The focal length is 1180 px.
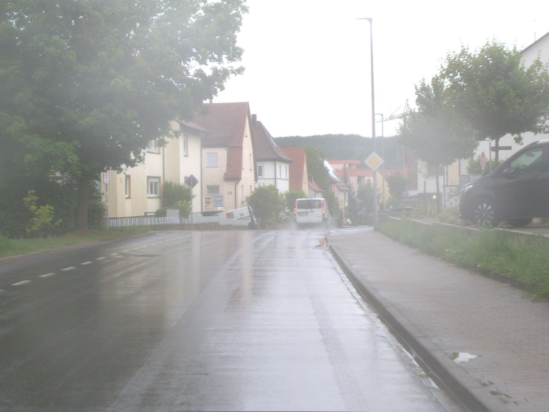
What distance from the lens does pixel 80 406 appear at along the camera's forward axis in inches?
328

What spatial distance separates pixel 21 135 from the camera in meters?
38.2

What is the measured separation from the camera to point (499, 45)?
30465mm

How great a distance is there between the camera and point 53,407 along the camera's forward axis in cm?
834

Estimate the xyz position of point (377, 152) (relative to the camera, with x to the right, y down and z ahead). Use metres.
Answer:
(3.95, -2.02, 45.18)

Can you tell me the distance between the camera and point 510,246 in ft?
64.3

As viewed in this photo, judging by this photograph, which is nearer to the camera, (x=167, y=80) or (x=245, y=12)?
(x=167, y=80)

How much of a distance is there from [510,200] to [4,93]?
21523 mm

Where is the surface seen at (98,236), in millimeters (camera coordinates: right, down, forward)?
(-5324, 906, 35626)

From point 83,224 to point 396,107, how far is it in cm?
1281

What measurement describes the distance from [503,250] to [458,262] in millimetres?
3108

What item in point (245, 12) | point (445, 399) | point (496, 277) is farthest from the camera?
point (245, 12)

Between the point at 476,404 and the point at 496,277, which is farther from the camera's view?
the point at 496,277

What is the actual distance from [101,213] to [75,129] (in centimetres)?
395

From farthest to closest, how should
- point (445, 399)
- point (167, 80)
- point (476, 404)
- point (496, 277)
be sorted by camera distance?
point (167, 80)
point (496, 277)
point (445, 399)
point (476, 404)

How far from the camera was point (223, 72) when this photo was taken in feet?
147

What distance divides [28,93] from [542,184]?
735 inches

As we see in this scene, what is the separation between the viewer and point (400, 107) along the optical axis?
45051 millimetres

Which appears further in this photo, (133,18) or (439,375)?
(133,18)

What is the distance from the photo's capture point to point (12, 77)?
38.2 m

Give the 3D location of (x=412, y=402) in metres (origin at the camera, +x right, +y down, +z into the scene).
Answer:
(1.01, 1.42, 8.59)

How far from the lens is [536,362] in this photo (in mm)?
9790

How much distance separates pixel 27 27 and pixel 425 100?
17.1 m
